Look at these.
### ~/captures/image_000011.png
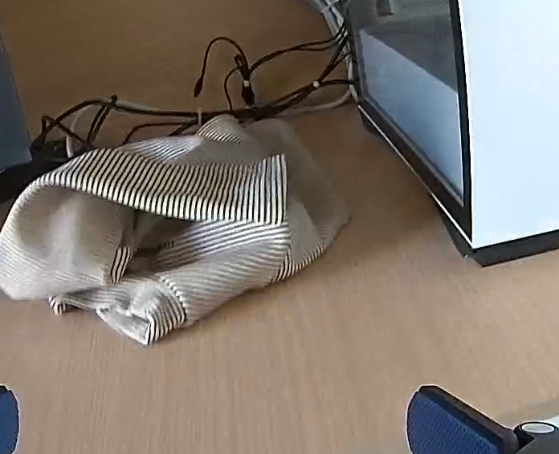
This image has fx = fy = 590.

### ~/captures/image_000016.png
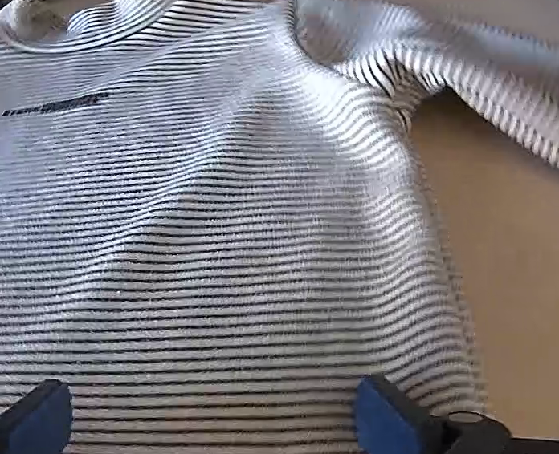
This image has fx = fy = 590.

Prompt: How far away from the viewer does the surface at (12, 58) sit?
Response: 300 mm.

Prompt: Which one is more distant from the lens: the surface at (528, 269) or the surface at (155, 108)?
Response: The surface at (155, 108).

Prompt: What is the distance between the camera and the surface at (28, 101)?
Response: 275 mm.

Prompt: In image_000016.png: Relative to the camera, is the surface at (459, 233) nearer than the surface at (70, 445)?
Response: No.

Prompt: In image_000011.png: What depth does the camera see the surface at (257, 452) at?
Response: 327 mm.

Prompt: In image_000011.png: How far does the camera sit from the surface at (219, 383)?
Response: 381 mm.

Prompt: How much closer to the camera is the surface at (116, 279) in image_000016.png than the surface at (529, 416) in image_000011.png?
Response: 131 mm.

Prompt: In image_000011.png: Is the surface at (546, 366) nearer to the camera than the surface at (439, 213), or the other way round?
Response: The surface at (546, 366).

